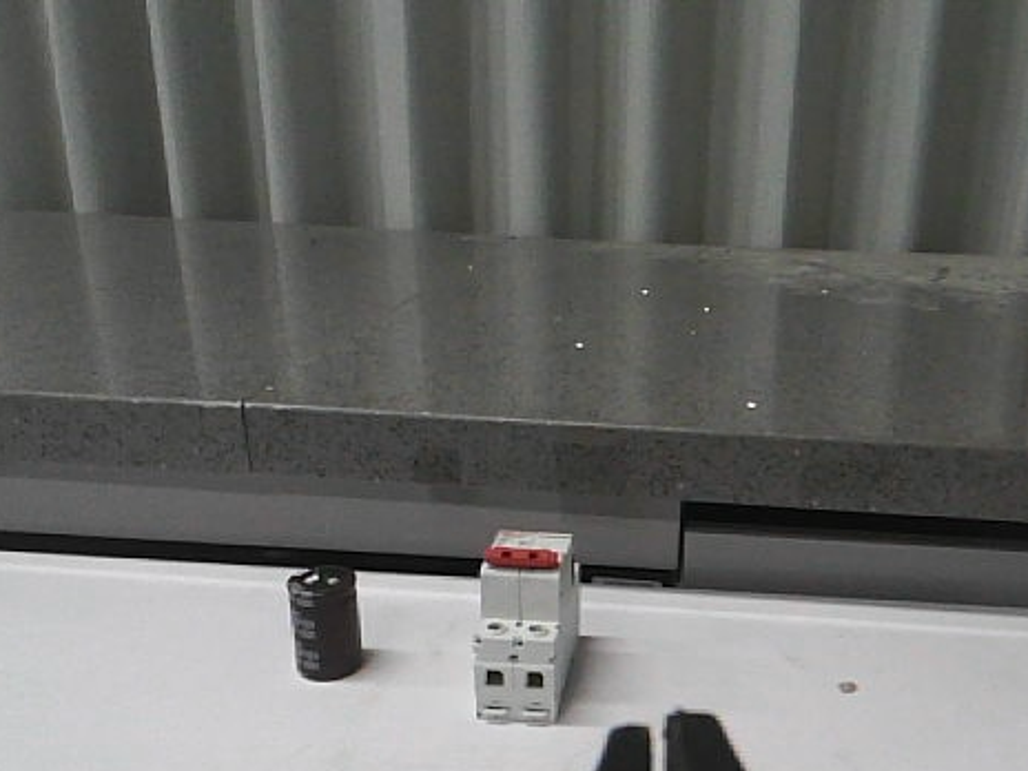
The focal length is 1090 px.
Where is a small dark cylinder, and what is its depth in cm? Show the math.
Pixel: (324, 623)
Endpoints: (320, 568), (331, 680)
Size in the image = sqrt((331 - 320)^2 + (680 - 568)^2) = 113 px
Physical size: about 5.3 cm
Distance from the camera = focal length * physical size / size in the image = 1090 * 5.3 / 113 = 51.1 cm
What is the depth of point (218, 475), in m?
0.586
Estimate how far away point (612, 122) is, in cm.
103.4
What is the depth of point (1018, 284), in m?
0.923
